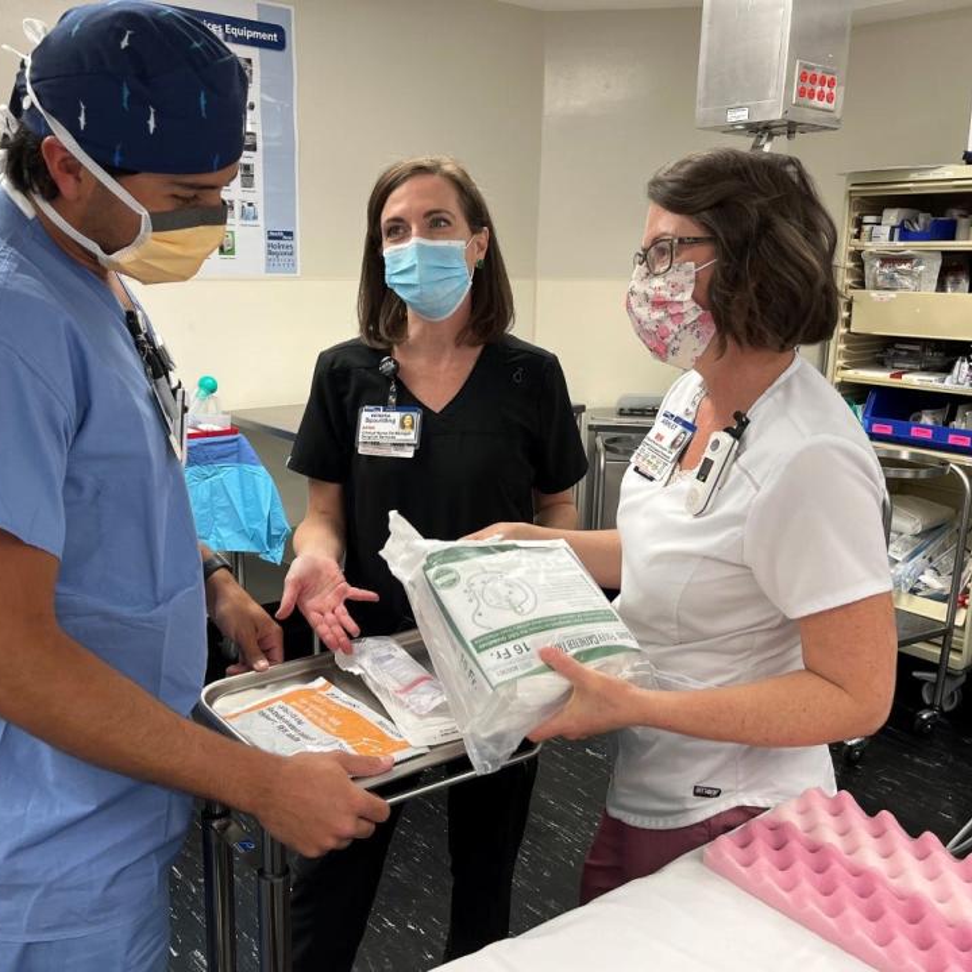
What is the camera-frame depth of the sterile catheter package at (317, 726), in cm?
119.0
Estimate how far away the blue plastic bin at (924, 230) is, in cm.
332.4
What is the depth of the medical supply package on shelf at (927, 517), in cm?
355.7
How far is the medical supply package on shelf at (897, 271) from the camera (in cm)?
341.4
